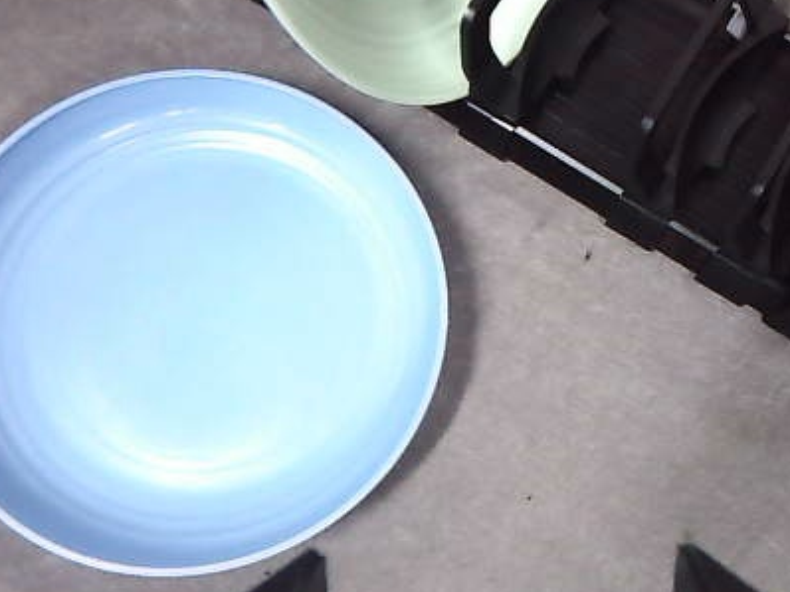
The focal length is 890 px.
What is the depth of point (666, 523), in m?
0.364
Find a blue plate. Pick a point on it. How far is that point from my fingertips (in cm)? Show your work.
Where the fingertips would meet: pixel (505, 578), depth ~ 12.3 cm
Blue plate: pixel (181, 305), depth ~ 36.3 cm
Forward = object depth - fingertip depth = 36.3 - 12.3 = 24.0 cm
Right of the fingertips ~ -13.0 cm
Down from the fingertips ~ -5.3 cm
Total distance = sqrt(forward**2 + right**2 + down**2) = sqrt(24.0**2 + (-13.0)**2 + (-5.3)**2) = 27.8 cm
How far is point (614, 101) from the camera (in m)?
0.394
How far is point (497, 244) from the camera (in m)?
0.385
